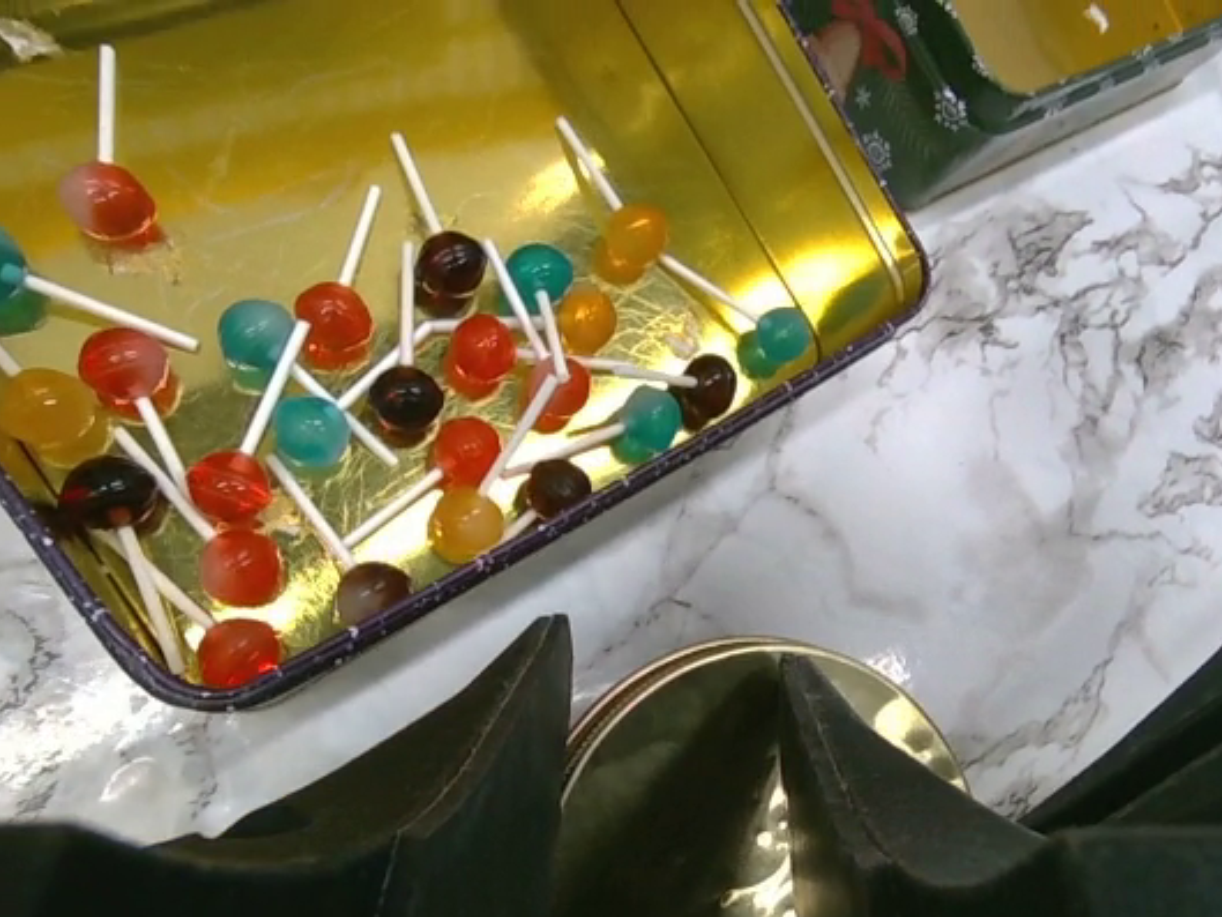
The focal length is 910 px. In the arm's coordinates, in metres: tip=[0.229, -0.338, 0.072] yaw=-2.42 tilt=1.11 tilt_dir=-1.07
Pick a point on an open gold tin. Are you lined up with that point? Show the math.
Open gold tin: pixel (721, 162)
Going straight down, the gripper lands at: (688, 679)
Error right in the picture: about 0.028 m
Error up in the picture: about 0.134 m
Picture right, in the arm's axes = (cos(yaw), sin(yaw)) = (cos(-2.42), sin(-2.42)) = (-0.751, -0.661)
Picture up, in the arm's axes = (-sin(yaw), cos(yaw)) = (0.661, -0.751)
Move = error right * picture right + error up * picture up = 0.028 * (-0.751, -0.661) + 0.134 * (0.661, -0.751) = (0.068, -0.119) m
Target = tip + move = (0.229, -0.338) + (0.068, -0.119) = (0.297, -0.457) m
Length of the move = sqrt(0.068^2 + (-0.119)^2) = 0.137 m
Lined up (within 0.02 m)? 0.137 >= 0.02, so no
